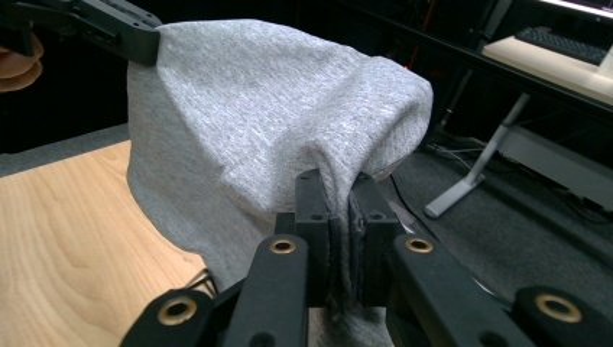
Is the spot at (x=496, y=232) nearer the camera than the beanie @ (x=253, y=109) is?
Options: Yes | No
No
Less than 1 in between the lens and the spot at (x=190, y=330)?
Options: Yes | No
No
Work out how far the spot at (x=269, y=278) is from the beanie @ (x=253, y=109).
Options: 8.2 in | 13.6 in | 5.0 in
5.0 in
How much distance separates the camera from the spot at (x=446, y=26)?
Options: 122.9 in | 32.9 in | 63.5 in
63.5 in
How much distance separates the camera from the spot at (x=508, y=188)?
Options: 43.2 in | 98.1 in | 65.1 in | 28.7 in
65.1 in
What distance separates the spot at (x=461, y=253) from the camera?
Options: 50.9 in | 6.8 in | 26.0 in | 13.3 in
50.9 in
